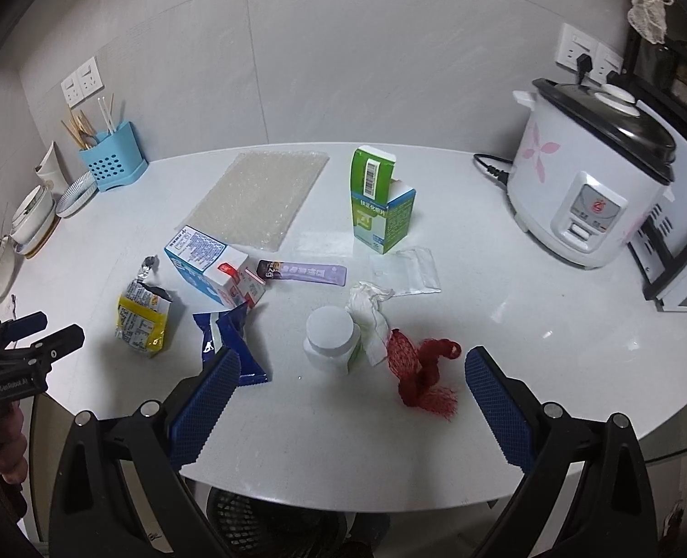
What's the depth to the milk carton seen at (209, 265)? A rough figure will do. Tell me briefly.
Close to 25 cm.
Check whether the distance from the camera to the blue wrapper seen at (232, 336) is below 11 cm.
No.
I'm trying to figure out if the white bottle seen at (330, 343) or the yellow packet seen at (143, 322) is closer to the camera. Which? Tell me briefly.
The white bottle is closer.
